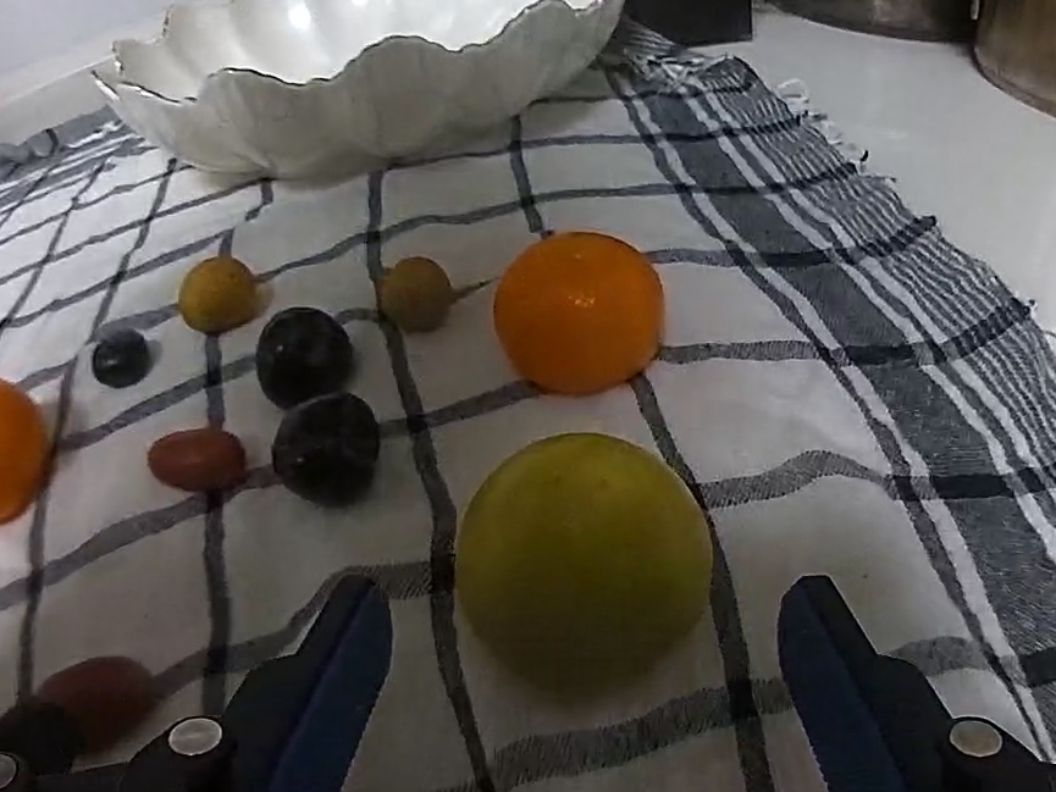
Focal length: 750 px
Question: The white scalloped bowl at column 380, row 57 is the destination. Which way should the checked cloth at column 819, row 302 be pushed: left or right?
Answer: left

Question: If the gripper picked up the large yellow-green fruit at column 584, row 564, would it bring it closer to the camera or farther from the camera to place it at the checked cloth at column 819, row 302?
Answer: farther

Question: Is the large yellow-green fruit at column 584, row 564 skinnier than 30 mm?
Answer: nope

